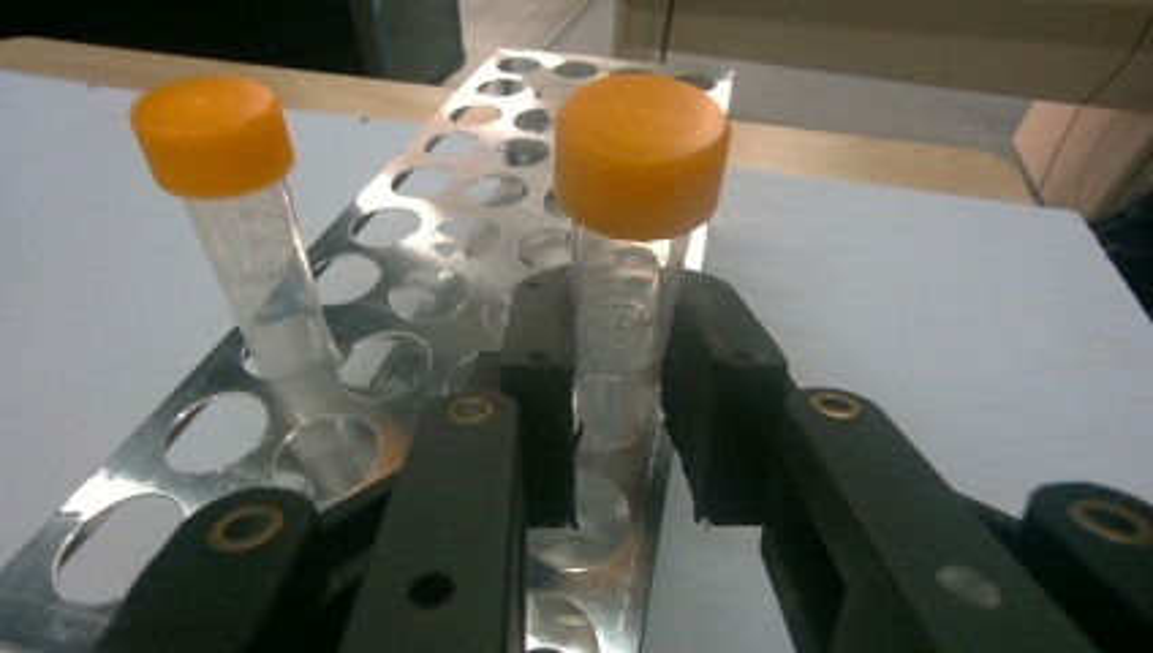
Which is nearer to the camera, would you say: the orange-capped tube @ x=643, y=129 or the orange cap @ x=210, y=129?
The orange-capped tube

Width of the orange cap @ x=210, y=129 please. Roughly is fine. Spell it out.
Two centimetres

